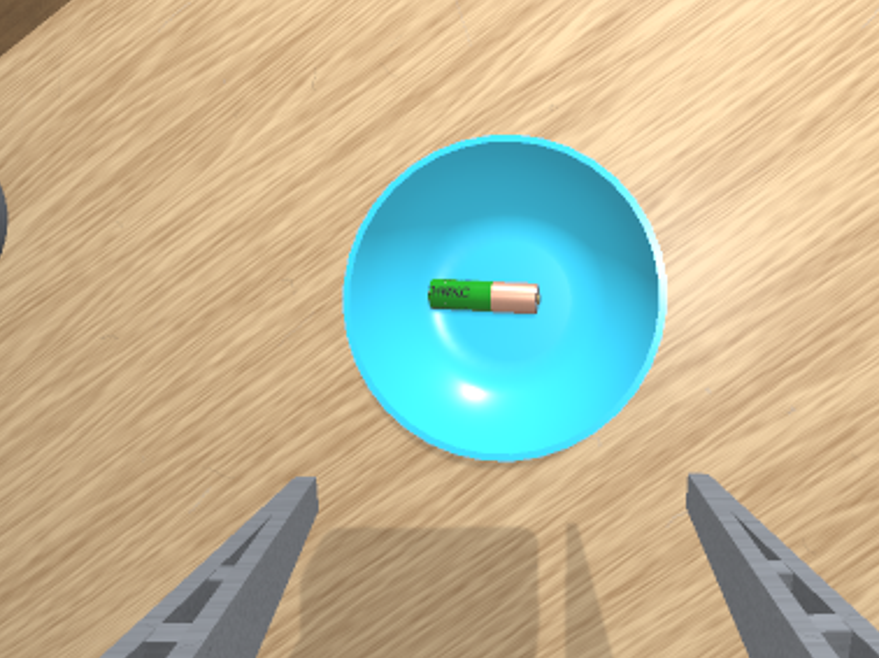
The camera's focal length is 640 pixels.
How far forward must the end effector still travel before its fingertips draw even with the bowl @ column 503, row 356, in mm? 193 mm
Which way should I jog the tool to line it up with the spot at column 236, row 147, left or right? left
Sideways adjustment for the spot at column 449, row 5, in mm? 26 mm left
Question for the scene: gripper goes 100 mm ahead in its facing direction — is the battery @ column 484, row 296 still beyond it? yep
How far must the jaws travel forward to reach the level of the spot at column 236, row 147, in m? 0.251 m
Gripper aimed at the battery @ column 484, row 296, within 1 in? yep
